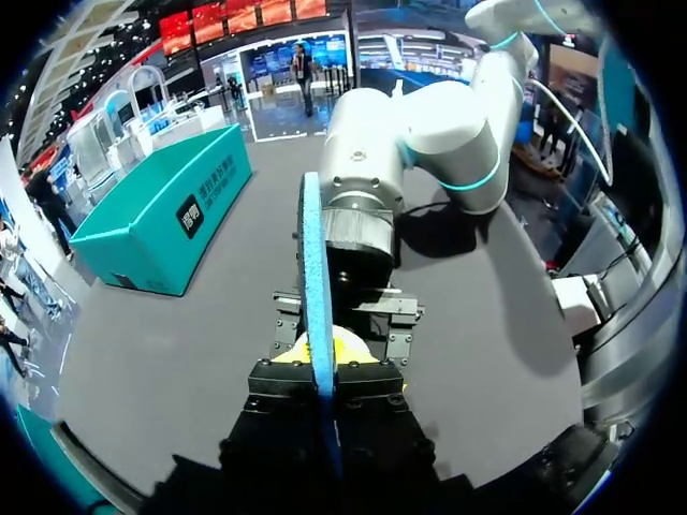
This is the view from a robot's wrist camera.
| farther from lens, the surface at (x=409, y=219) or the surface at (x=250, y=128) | The surface at (x=250, y=128) |
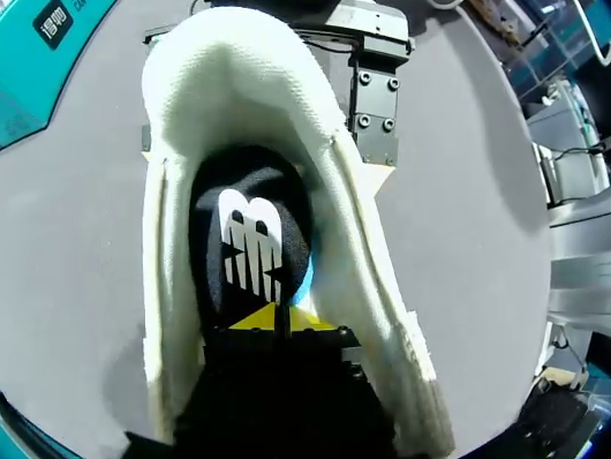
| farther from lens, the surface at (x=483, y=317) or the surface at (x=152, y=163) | The surface at (x=483, y=317) |
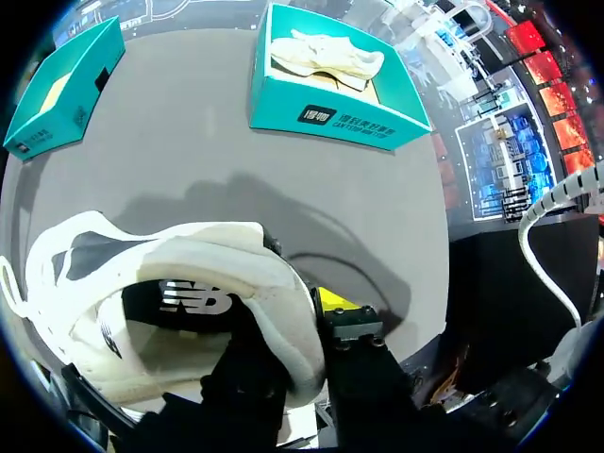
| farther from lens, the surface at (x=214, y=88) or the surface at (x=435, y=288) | The surface at (x=435, y=288) |
